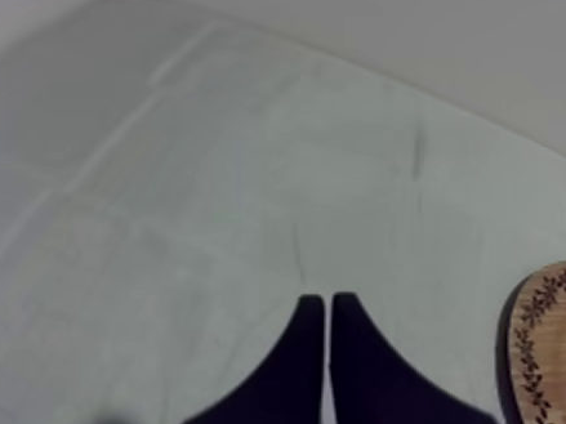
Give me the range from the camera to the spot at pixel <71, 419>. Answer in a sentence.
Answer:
Along the camera's viewing axis, the spot at pixel <71, 419> is 25.4 centimeters out.
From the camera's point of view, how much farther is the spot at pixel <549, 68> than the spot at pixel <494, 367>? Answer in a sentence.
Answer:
The additional distance from the camera to the spot at pixel <549, 68>, beyond the spot at pixel <494, 367>, is 23.1 centimeters.
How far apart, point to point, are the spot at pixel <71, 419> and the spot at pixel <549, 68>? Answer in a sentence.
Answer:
The spot at pixel <549, 68> lies at a distance from the spot at pixel <71, 419> of about 64.7 centimeters.
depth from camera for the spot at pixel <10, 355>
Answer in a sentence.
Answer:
Looking through the camera, the spot at pixel <10, 355> is about 27.5 centimeters away.
